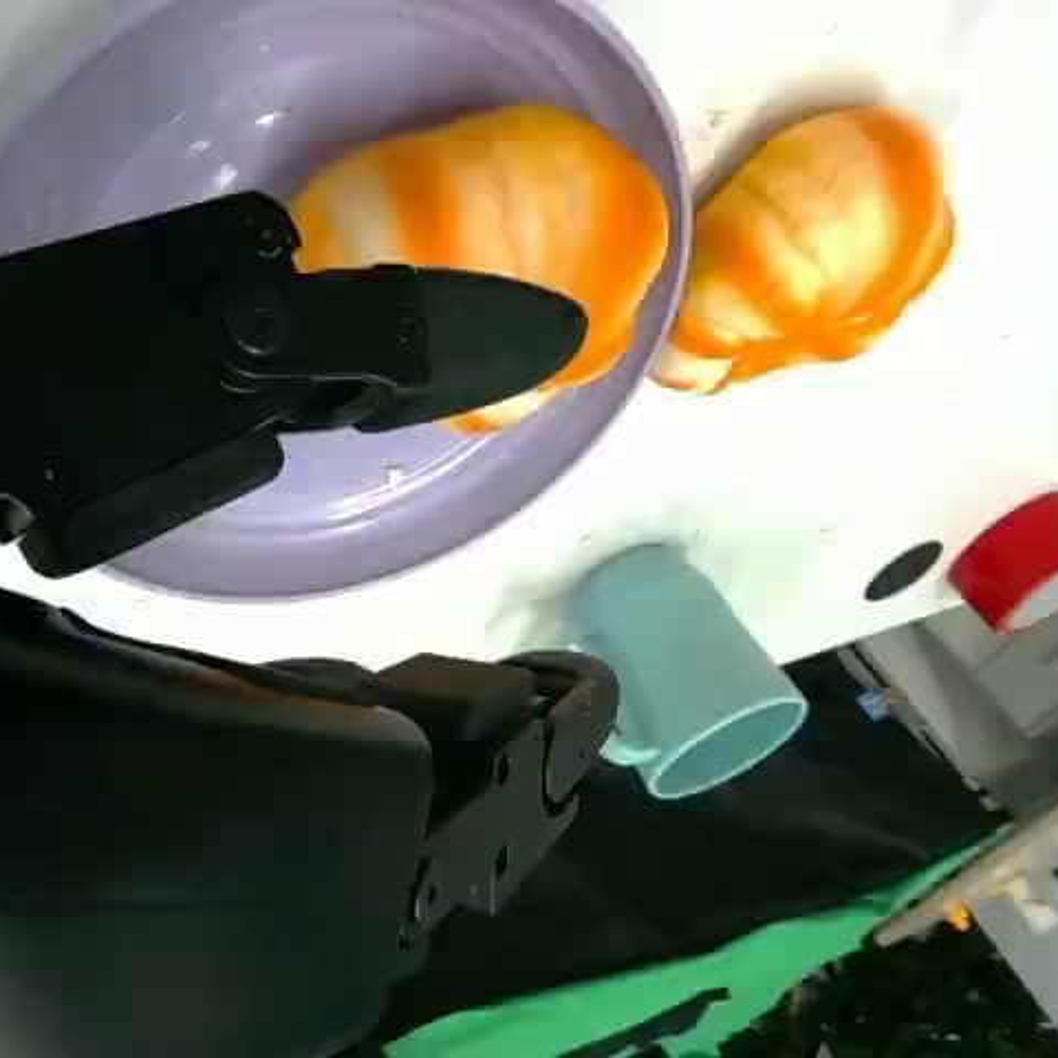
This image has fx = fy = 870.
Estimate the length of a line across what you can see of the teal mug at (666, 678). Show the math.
Physical size: about 11.9 cm
Endpoints: (584, 576), (742, 772)
Size in the image = sqrt((742 - 584)^2 + (772 - 576)^2) = 252 px
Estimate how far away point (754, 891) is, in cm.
82.8
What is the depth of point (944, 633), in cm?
184.9
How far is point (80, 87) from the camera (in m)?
0.178
